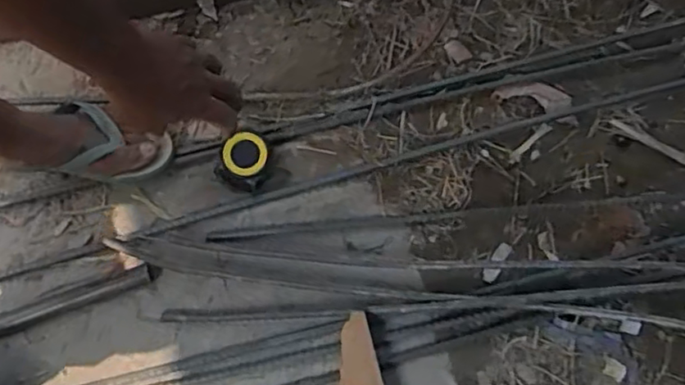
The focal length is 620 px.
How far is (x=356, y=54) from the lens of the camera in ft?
3.057

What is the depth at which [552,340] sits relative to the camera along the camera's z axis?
77.9 centimetres

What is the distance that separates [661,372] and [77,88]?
2.937 feet

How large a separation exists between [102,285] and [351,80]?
0.444 meters

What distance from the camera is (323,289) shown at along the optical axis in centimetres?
78.3

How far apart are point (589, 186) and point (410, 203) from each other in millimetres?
253

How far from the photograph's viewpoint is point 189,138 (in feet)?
2.864

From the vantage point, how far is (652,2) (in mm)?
969

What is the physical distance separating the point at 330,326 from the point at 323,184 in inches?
7.63

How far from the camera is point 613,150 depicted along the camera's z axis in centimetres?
88.6

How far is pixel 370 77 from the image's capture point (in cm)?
92.0

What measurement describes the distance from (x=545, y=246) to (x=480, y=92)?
23.8 centimetres

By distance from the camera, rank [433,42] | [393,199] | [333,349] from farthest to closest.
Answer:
[433,42] > [393,199] > [333,349]

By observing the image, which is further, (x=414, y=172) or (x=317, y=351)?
(x=414, y=172)

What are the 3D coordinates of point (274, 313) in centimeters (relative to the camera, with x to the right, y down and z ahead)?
(-8.5, 15.2, 77.9)

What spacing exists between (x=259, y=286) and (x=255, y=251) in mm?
45

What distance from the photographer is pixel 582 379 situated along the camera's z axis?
763 mm

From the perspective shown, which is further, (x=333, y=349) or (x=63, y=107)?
(x=63, y=107)

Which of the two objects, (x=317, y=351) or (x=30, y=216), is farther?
(x=30, y=216)

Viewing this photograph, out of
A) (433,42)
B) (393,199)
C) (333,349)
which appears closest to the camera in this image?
(333,349)

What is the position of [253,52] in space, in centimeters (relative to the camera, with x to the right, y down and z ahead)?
(-13.4, -21.1, 93.5)

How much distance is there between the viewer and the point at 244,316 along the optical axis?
0.783 meters

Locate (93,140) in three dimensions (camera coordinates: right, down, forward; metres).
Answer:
(-0.327, -0.069, 0.818)
